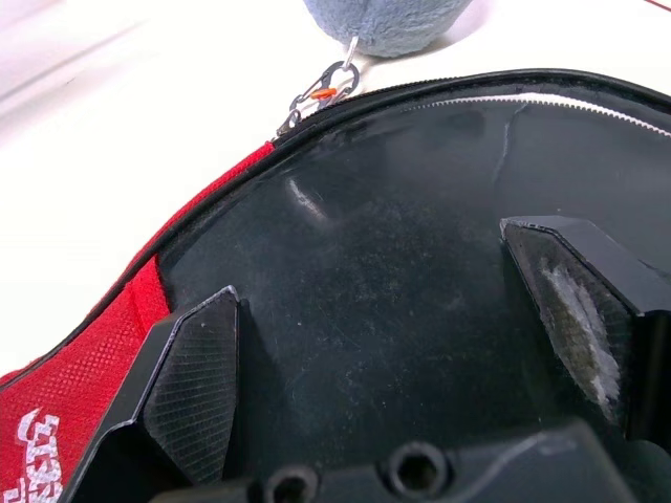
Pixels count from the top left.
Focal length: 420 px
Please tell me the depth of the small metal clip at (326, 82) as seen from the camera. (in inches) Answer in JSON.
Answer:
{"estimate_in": 6.5}
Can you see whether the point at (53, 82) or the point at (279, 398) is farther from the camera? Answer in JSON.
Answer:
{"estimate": "point at (53, 82)"}
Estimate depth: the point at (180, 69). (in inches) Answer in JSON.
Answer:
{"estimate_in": 7.3}
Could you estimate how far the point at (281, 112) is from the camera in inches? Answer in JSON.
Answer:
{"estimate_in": 6.3}
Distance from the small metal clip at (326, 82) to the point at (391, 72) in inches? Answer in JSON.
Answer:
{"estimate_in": 1.0}
